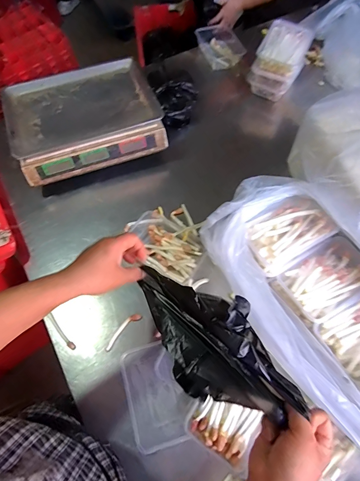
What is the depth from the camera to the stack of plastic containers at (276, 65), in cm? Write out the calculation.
Edges: (293, 22), (265, 98)
Actual size across the line of sight ≈ 22.6 cm
Size in the image = sqrt((293 - 265)^2 + (98 - 22)^2) = 81 px
Focal length ≈ 310 px
Distance from the camera = focal length * actual size / size in the image = 310 * 22.6 / 81 = 86.5 cm
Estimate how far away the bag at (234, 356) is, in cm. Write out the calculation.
Edges: (141, 266), (309, 418)
Actual size across the line of sight ≈ 29.6 cm
Size in the image = sqrt((309 - 141)^2 + (418 - 266)^2) = 227 px
Distance from the camera = focal length * actual size / size in the image = 310 * 29.6 / 227 = 40.4 cm
